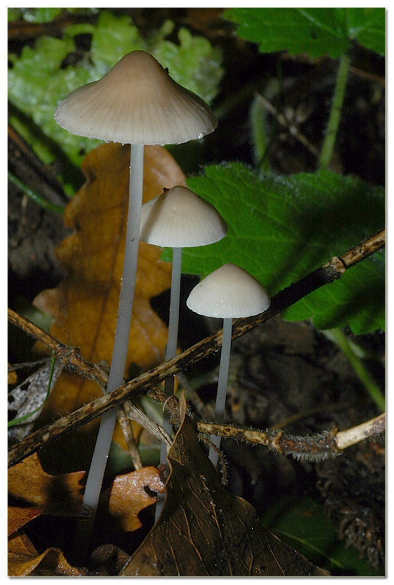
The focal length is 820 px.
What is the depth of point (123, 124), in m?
0.14
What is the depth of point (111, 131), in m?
0.14
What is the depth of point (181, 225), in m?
0.16
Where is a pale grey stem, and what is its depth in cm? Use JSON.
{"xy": [119, 346], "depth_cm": 16.1}
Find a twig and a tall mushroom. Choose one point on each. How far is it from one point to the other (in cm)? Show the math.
Twig: at (187, 356), depth: about 16.7 cm
Tall mushroom: at (135, 124), depth: about 14.2 cm
Difference in the image plane: about 4.3 cm
Depth difference = 16.7 - 14.2 = 2.5 cm
Distance = sqrt(difference in the image plane^2 + depth difference^2) = sqrt(4.3^2 + 2.5^2) = 5.0 cm
